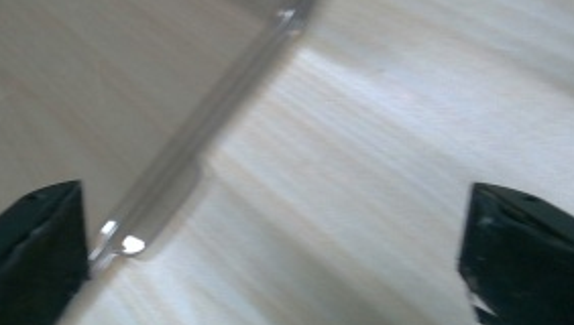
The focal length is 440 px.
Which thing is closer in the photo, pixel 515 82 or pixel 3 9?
pixel 515 82

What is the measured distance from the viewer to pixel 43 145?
179mm

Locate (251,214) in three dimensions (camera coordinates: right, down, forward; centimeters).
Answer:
(-1.3, 1.8, 15.0)

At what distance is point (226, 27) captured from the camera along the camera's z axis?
0.18 metres

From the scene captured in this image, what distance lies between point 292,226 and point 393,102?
2.11 inches

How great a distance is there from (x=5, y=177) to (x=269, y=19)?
0.13m

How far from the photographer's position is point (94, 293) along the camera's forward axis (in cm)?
15.2

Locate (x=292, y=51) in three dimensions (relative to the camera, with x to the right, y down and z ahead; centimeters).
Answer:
(0.1, -4.1, 16.8)

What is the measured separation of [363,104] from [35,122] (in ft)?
0.46

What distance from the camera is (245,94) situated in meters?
0.17

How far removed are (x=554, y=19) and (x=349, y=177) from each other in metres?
0.08

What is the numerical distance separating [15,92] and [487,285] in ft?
0.67

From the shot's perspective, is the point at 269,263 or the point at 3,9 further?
the point at 3,9

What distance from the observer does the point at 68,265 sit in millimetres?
75

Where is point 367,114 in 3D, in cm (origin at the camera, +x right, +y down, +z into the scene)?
(2.6, -1.6, 15.3)

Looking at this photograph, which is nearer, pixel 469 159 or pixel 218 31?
pixel 469 159

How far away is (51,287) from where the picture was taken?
0.07 m

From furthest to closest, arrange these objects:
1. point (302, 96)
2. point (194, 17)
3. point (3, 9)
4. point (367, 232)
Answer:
point (3, 9), point (194, 17), point (302, 96), point (367, 232)

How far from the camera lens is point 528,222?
3.07 inches

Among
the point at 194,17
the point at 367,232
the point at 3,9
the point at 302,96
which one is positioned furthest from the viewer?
the point at 3,9

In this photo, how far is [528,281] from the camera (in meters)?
0.08

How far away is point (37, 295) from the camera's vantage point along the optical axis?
0.213ft

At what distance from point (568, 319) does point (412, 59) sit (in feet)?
0.34
